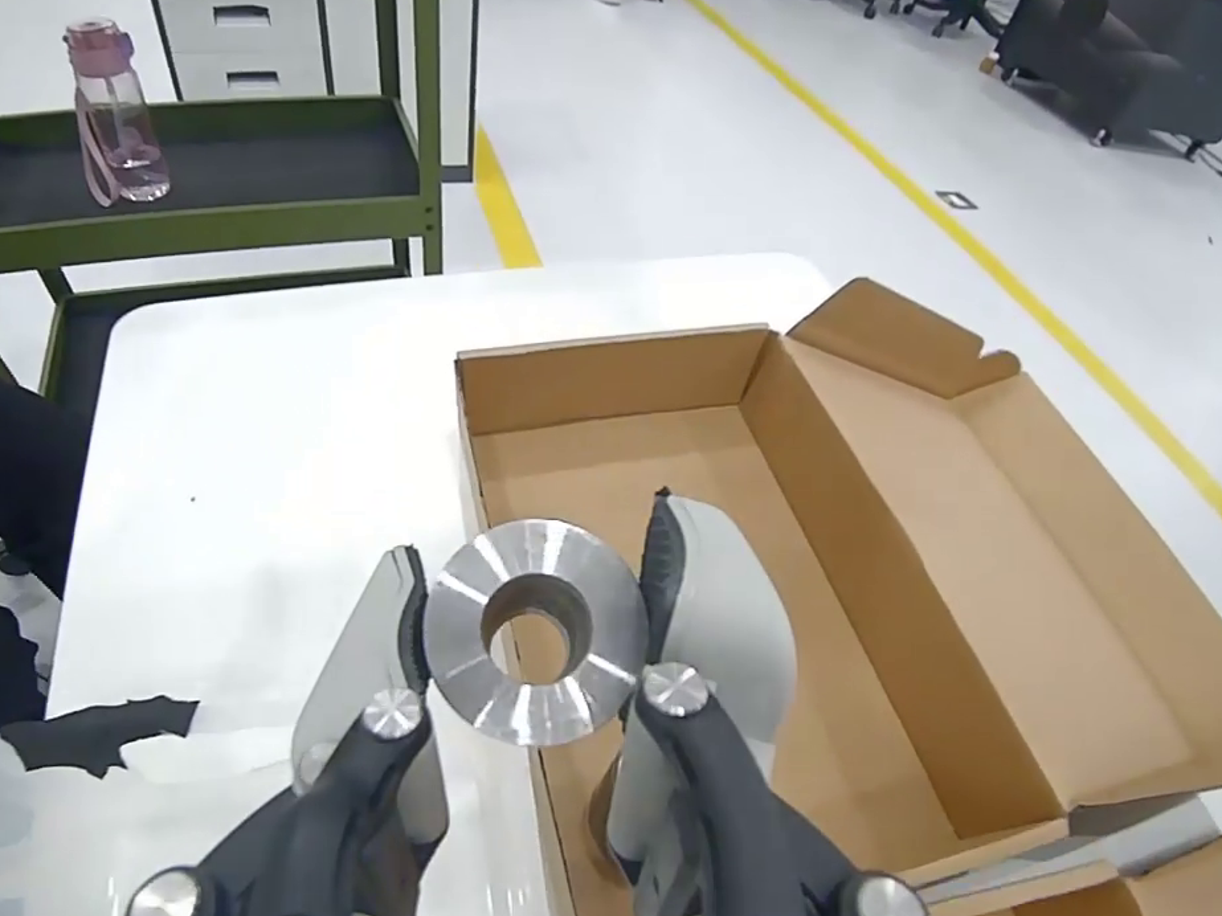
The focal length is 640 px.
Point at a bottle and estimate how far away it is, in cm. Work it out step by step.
Pixel: (115, 126)
Opposite edges: (79, 121), (145, 103)
Size in pixels = √((145 - 79)² + (121 - 103)²) = 68 px
True size ≈ 8.6 cm
Distance from the camera = focal length · true size / size in pixels = 640 · 8.6 / 68 = 80.9 cm
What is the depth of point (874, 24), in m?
2.92
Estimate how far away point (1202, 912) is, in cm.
24.0
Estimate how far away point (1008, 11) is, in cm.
292.3
